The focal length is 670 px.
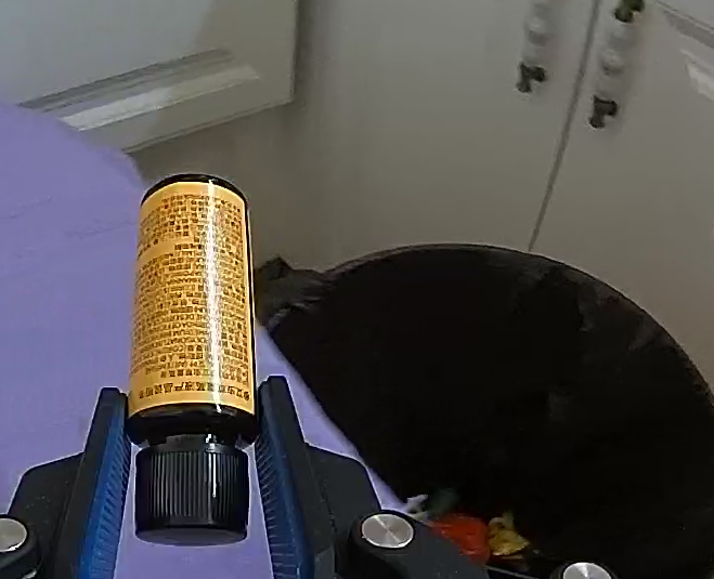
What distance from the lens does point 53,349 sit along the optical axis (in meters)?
0.21

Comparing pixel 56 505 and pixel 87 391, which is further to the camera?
pixel 87 391

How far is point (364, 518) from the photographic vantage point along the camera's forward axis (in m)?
0.09

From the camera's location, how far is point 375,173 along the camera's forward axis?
78.9 cm

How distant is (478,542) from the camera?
43.1cm

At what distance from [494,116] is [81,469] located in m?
0.59

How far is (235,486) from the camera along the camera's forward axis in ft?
0.35

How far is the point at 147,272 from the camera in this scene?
0.399 ft

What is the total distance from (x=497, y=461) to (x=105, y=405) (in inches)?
15.83

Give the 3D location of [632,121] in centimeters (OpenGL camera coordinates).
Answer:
(23.6, 13.2, -51.2)

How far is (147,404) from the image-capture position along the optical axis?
0.11 m

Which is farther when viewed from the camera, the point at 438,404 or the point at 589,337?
the point at 438,404

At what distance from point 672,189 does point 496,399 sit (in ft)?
0.77

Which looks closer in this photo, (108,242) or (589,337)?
(108,242)

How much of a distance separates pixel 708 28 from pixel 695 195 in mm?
133

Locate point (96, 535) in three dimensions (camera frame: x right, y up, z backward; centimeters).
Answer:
(-3.3, -3.3, -7.9)

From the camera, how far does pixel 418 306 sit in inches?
16.49

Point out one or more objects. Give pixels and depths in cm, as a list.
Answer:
- orange bottle (192, 301): 11.7 cm
